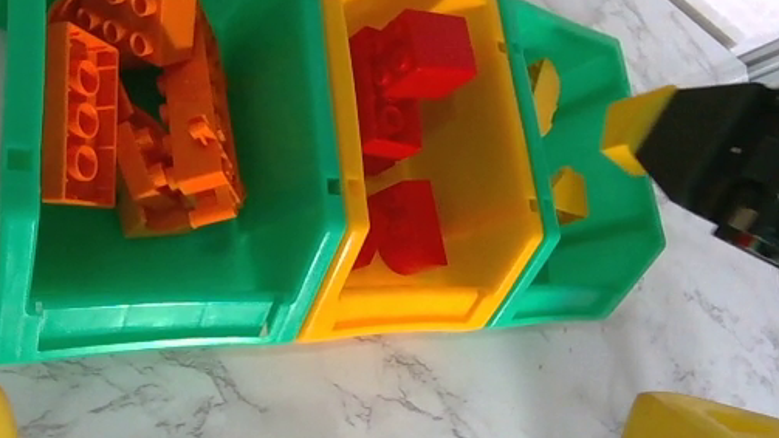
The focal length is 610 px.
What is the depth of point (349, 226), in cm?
23.6
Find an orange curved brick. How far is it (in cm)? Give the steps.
Pixel: (82, 62)
Opposite edges: (77, 204), (82, 29)
Size in pixels = sqrt((82 - 77)**2 + (204 - 29)**2) = 175 px
True size ~ 6.4 cm
Depth = focal length * true size / size in pixels = 610 * 6.4 / 175 = 22.3 cm
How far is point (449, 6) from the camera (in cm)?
32.1
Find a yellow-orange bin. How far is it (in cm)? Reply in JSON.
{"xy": [474, 163], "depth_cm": 32.7}
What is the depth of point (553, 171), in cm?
42.3
